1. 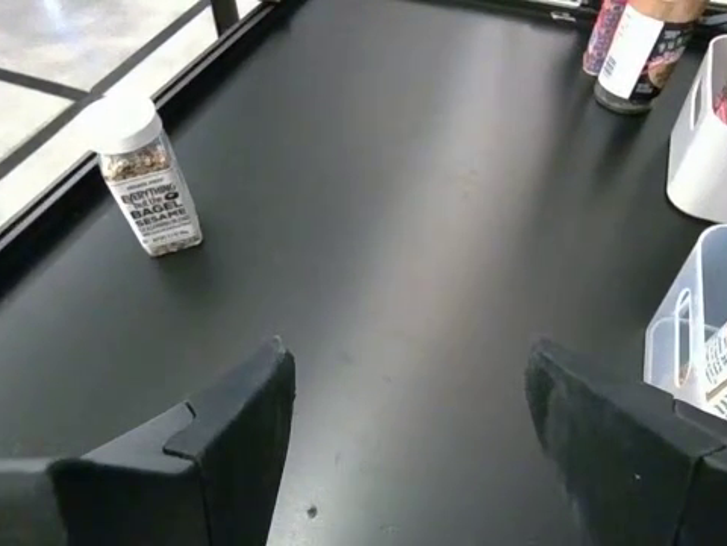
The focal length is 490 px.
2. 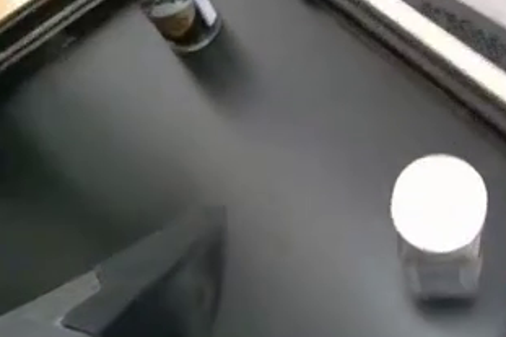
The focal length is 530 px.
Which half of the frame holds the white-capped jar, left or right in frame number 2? Right
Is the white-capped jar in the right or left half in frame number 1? Left
